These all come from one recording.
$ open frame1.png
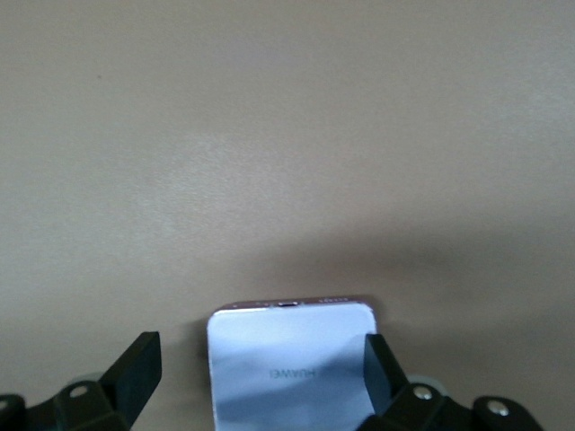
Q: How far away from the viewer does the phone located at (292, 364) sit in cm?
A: Roughly 14.9 cm
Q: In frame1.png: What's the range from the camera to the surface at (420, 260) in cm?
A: Roughly 16.2 cm
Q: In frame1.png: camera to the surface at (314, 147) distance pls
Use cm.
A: Roughly 16.8 cm
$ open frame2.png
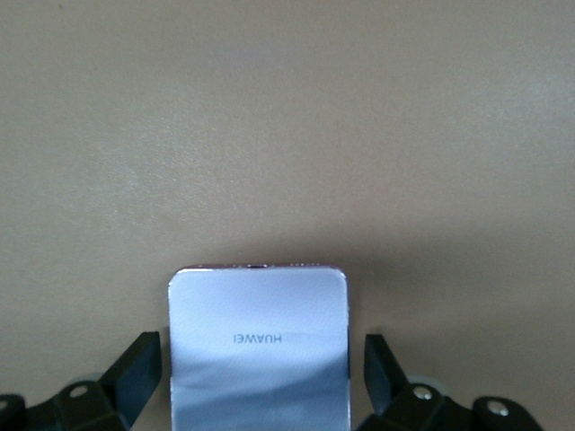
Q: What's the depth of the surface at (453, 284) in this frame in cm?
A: Roughly 16.0 cm
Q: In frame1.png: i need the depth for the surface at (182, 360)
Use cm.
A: Roughly 17.1 cm
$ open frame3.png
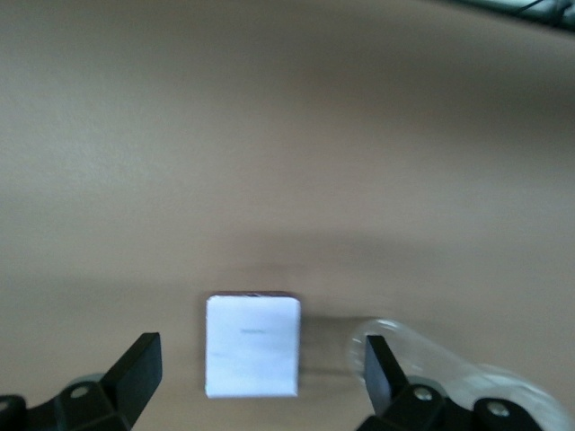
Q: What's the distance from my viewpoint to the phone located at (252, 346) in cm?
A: Roughly 28.8 cm
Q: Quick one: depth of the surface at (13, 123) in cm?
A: Roughly 26.7 cm
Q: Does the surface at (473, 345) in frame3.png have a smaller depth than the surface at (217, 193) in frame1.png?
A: No
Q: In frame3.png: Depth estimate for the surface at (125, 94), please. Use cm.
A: Roughly 27.7 cm
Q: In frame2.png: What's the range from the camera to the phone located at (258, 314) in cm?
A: Roughly 14.2 cm
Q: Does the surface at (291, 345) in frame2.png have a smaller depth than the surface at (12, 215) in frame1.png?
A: Yes
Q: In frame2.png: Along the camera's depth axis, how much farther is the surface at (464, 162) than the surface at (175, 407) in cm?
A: Roughly 2.3 cm
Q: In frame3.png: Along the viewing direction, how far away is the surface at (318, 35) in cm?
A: Roughly 29.5 cm
